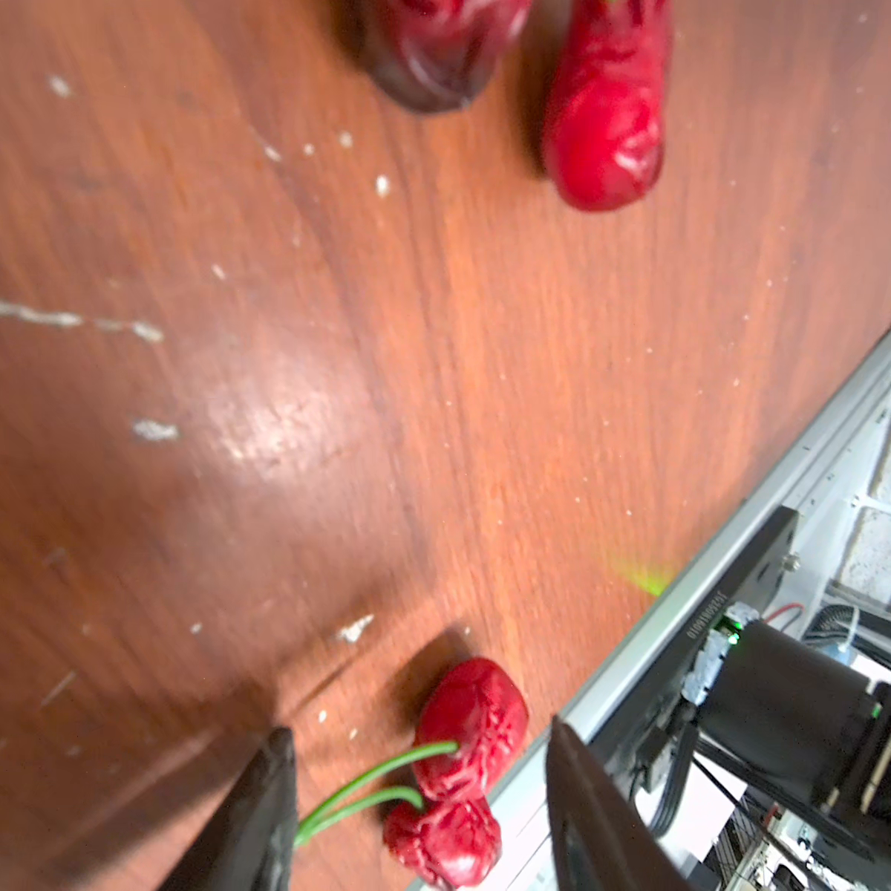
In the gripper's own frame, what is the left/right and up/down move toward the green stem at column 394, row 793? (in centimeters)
left 0.7; down 3.5
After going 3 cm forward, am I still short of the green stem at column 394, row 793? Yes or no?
No
